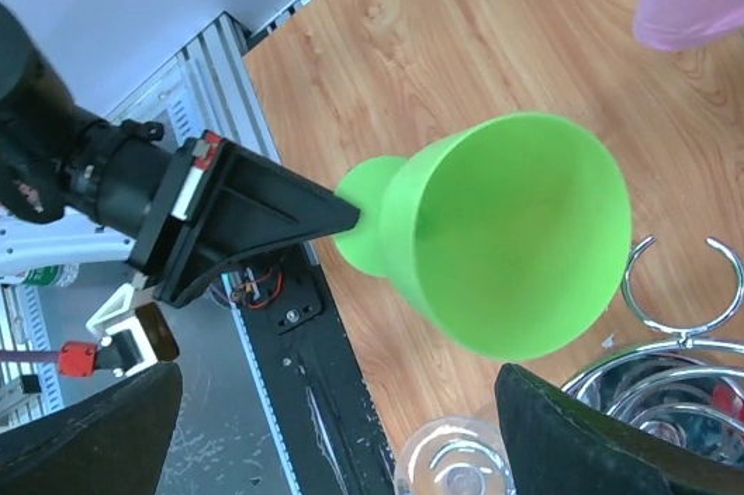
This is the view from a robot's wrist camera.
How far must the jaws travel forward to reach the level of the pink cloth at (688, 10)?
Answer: 0.207 m.
